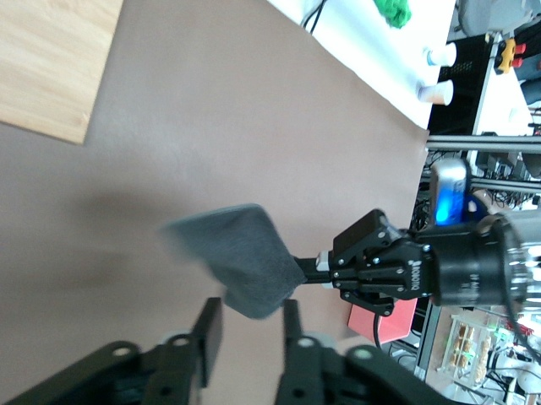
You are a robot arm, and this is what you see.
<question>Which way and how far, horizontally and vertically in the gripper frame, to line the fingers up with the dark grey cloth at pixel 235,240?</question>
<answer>21 mm left, 25 mm up</answer>
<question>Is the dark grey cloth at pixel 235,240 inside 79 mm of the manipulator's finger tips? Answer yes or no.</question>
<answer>no</answer>
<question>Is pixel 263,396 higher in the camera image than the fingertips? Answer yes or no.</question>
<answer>no</answer>
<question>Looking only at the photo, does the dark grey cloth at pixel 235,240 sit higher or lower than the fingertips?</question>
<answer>higher</answer>
